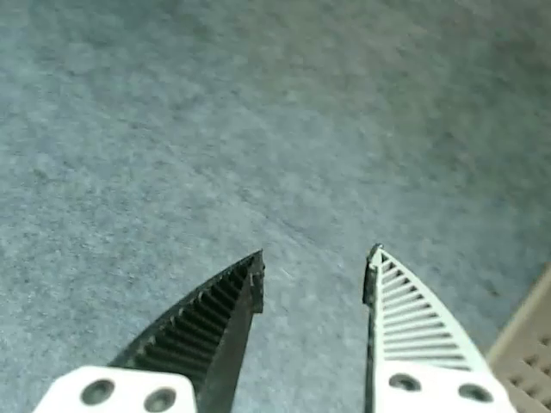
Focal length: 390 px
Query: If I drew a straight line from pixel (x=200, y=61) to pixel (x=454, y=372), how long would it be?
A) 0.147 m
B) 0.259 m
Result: B)
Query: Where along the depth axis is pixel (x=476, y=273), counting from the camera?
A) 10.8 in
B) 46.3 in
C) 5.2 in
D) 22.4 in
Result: A)
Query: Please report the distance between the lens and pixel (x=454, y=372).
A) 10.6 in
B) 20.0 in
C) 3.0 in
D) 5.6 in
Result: C)
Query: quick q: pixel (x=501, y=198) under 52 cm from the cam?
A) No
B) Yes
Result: B)
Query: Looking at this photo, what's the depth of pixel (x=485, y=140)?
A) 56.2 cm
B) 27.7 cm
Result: B)
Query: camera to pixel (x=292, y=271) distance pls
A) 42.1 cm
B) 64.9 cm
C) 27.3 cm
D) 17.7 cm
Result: C)
